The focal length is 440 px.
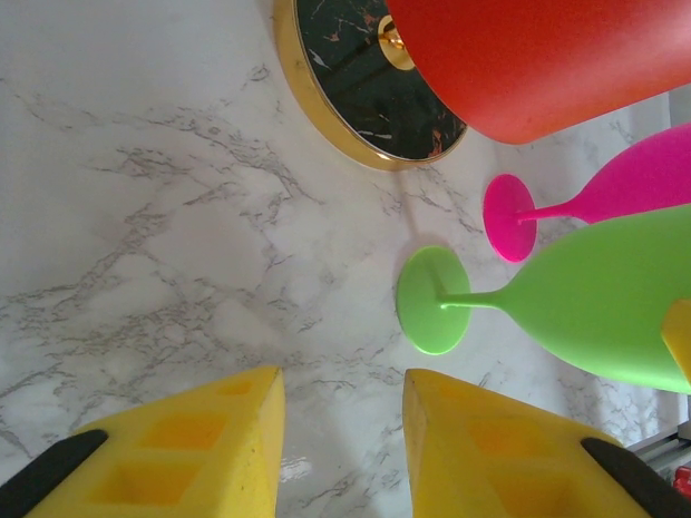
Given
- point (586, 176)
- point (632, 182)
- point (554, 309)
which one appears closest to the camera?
point (554, 309)

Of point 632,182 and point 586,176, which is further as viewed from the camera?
point 586,176

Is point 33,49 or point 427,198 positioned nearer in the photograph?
point 33,49

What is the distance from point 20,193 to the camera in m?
0.169

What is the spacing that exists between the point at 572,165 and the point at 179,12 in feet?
1.270

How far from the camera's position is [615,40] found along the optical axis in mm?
79

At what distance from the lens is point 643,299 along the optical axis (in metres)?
0.170

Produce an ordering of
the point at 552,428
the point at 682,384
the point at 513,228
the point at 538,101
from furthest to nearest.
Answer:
the point at 513,228 → the point at 682,384 → the point at 538,101 → the point at 552,428

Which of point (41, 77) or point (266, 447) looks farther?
point (41, 77)

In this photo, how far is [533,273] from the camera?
0.223 meters

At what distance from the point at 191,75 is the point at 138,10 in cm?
3.5

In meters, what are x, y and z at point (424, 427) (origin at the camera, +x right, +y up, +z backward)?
(0.014, -0.030, -0.077)

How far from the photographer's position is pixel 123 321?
18.8 cm

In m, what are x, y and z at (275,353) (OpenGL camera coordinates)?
(-0.037, -0.050, -0.231)

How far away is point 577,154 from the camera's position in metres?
0.450

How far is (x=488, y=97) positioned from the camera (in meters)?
0.099

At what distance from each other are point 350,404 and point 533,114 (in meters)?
0.200

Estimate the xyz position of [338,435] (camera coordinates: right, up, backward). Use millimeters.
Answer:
(-4, -101, -251)

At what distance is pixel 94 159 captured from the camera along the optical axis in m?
0.185

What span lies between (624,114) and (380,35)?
420 millimetres

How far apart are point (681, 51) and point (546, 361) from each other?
1.158 ft

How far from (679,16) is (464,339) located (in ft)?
0.885

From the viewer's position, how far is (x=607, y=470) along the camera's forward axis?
0.057 metres
